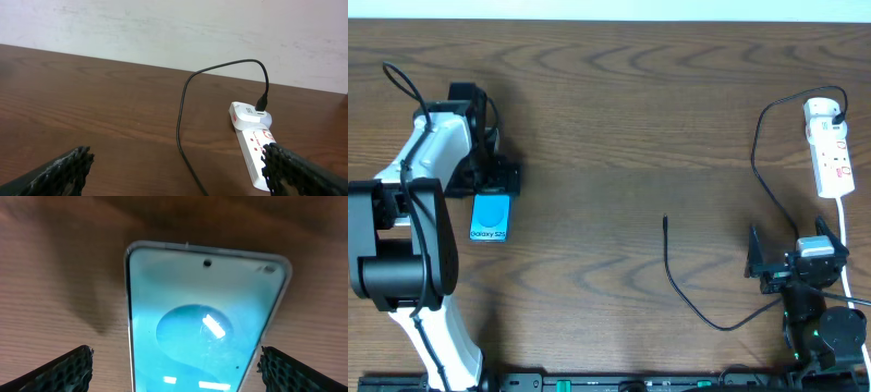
how much do we shift the wrist sideways to center the fingers on the phone located at x=204, y=327
1.6cm to the right
Seen from my wrist camera, is the phone located at x=204, y=327 above or below my line, and how far?
1.5cm up
Robot, how far forward along the tool axis is the phone located at x=204, y=327 from your fingertips?
Roughly 0.7cm
